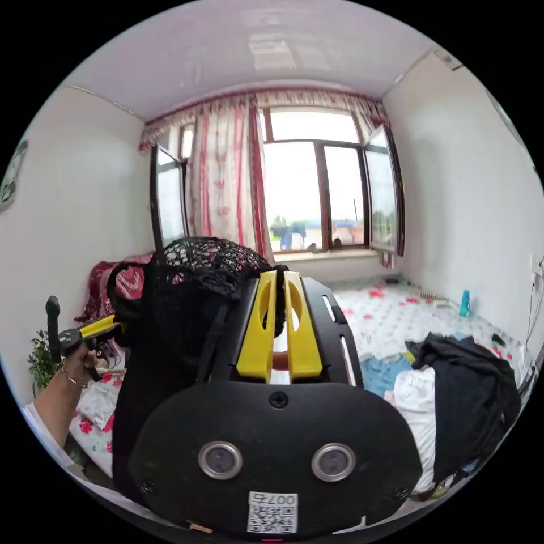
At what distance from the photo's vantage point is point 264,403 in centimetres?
4.4

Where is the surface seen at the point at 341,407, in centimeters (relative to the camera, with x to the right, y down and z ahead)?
(2.3, 4.4, 4.1)

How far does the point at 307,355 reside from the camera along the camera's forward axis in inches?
2.54

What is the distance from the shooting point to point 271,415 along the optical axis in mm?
41

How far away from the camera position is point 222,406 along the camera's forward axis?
4.2cm

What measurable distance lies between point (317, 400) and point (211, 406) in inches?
1.42

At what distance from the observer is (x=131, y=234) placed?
4.470 feet

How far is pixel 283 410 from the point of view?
0.042 meters

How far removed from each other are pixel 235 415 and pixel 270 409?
12 mm

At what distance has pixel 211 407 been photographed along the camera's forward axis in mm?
41

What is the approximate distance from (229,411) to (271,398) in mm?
15

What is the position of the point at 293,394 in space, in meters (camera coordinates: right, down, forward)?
(0.007, 0.040, 0.046)

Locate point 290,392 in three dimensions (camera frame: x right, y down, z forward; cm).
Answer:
(0.6, 3.9, 4.7)

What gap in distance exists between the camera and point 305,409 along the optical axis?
0.137 feet

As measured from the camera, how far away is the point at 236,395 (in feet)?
0.150
